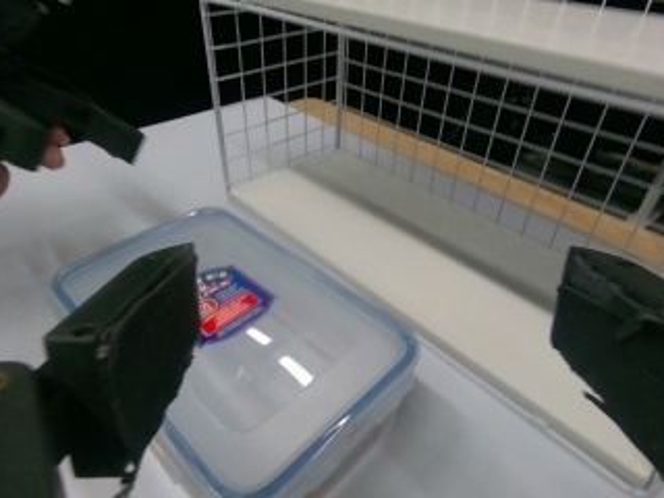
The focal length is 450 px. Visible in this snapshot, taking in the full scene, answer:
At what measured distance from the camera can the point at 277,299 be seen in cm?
24.9

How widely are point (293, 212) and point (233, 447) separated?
266mm

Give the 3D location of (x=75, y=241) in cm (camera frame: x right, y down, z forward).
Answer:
(-22.7, -0.7, 39.7)

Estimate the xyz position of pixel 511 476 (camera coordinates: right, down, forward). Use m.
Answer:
(0.097, 0.122, 0.241)

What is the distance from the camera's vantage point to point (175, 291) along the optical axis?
82mm

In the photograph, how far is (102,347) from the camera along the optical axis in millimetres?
62

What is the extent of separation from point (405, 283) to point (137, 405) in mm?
289

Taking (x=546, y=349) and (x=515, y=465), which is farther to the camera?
(x=546, y=349)

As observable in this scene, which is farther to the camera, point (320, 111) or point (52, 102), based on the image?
point (320, 111)

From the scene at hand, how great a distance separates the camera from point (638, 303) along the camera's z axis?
0.237 ft

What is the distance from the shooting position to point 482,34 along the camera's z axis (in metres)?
0.21

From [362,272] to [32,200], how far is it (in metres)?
0.34

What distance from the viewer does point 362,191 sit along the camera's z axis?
0.46 m

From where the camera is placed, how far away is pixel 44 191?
1.523 ft

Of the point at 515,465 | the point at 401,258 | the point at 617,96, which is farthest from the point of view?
the point at 401,258

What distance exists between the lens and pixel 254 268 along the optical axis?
0.893 feet

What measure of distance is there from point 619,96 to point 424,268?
8.05 inches
